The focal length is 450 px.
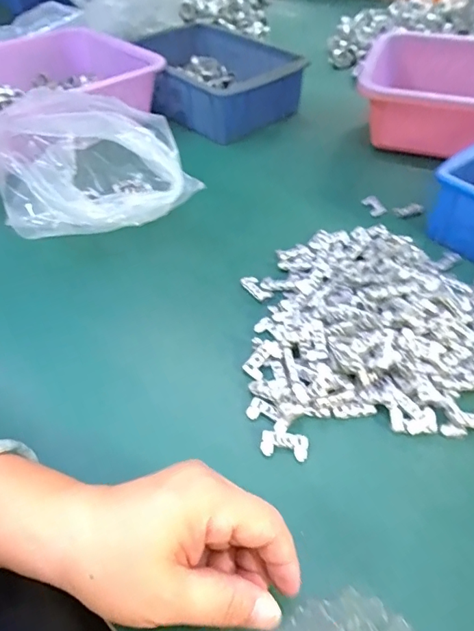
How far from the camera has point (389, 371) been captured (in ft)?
1.09

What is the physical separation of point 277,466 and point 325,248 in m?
0.23

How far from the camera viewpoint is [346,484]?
0.29 metres

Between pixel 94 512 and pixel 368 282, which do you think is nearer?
pixel 94 512

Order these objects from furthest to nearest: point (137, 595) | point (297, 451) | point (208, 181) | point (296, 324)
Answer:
point (208, 181) > point (296, 324) > point (297, 451) > point (137, 595)

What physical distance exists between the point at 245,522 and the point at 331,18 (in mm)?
1085

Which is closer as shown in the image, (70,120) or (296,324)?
(296,324)

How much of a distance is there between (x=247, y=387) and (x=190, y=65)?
1.947 ft

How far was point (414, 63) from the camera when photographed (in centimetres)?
65.8

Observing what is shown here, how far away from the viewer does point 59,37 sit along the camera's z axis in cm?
65.5

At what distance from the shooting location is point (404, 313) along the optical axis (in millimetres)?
330

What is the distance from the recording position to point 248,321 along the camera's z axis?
384 mm

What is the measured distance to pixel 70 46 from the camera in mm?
673

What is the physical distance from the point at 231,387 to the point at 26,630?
0.609ft

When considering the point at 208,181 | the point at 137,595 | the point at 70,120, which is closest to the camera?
the point at 137,595

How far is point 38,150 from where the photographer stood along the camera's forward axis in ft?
1.51

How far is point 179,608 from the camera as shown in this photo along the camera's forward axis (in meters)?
0.19

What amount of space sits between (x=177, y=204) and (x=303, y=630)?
395 millimetres

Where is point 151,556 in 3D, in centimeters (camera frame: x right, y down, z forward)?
(-3.7, 10.4, 19.4)

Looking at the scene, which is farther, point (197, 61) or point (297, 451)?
point (197, 61)

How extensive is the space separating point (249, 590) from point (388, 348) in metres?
0.19

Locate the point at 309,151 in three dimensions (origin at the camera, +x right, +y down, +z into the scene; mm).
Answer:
(98, -221, 603)

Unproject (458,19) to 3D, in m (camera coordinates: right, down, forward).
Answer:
(0.381, -0.509, 0.770)
